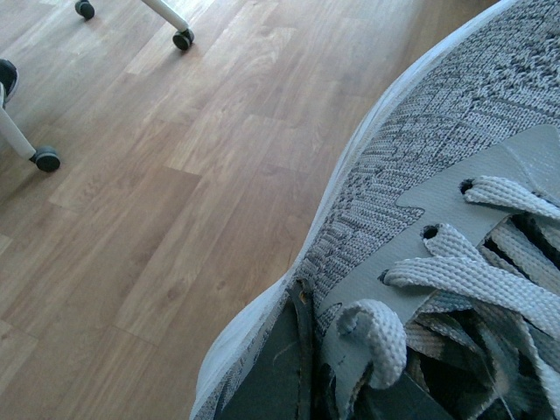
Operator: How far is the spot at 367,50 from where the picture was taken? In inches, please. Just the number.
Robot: 33.4
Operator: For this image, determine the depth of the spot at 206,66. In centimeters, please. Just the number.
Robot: 93.2
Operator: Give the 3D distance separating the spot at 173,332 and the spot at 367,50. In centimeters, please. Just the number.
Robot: 76.5
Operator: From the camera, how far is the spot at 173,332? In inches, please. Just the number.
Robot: 22.9
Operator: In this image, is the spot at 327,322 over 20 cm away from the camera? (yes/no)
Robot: No
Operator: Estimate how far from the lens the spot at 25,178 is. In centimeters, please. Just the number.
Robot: 84.9
